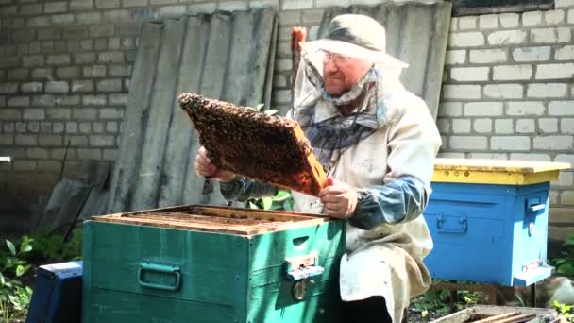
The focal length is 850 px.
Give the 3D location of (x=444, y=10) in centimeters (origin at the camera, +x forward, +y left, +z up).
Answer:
(727, -134, 128)

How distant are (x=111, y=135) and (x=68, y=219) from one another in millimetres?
1010

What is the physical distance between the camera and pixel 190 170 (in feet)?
27.0

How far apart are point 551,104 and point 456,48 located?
0.94 m

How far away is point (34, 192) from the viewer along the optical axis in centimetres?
979

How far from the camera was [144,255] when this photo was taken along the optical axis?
2.83 meters

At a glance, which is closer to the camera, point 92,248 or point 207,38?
point 92,248

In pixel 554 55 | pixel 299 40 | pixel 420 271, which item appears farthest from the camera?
pixel 554 55

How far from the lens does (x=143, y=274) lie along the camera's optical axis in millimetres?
2840

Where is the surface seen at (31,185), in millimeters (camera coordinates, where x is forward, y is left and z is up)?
(9805, 2929, -276)

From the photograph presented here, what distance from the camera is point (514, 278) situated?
481 cm

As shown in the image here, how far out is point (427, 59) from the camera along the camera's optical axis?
23.9 feet

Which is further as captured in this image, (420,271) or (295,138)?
(420,271)

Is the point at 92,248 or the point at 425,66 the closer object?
the point at 92,248

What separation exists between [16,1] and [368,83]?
7.72 m

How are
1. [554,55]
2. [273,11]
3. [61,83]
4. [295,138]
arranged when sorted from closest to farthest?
[295,138]
[554,55]
[273,11]
[61,83]

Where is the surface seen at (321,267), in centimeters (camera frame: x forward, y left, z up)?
(295, -12, -37)

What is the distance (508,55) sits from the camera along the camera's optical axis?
7.07m

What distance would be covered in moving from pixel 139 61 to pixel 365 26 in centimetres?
580

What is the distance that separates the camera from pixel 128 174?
8664mm

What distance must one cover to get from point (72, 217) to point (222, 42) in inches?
98.2

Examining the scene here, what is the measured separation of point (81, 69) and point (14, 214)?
190cm

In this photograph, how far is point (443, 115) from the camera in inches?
289
